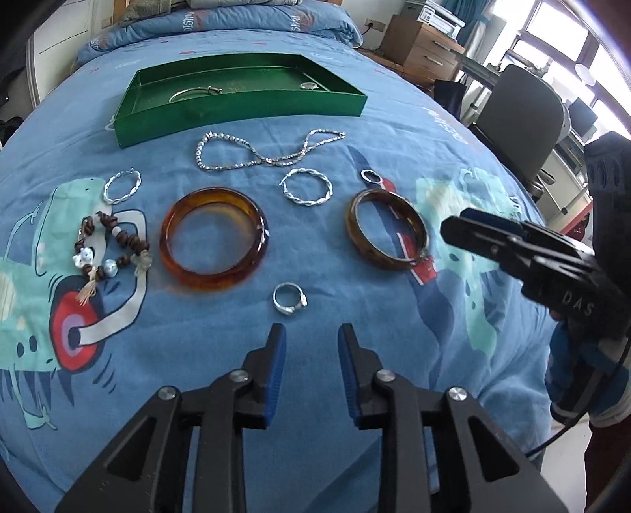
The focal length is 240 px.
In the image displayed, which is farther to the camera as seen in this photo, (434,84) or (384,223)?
(434,84)

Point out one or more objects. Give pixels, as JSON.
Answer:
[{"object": "blown-out window", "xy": [571, 35]}]

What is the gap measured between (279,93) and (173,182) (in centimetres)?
14.6

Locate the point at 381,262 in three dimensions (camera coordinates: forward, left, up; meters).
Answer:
(0.166, -0.049, 0.002)

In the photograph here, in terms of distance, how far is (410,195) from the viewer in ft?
0.716

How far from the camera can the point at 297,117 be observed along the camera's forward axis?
238mm

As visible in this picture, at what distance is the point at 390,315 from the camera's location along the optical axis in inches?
6.10

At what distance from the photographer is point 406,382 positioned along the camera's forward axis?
7.3 cm

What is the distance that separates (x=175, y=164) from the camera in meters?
0.171

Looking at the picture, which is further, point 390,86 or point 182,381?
point 390,86

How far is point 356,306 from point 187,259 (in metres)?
0.115

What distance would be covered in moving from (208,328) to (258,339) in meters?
0.030

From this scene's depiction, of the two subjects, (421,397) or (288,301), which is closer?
(421,397)

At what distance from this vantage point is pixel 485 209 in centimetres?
26.1

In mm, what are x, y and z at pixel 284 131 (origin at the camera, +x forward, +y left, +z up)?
(219, 29, 137)

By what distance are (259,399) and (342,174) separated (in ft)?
0.619

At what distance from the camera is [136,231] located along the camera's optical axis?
14.1 centimetres

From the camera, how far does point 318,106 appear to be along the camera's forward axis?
9.58 inches
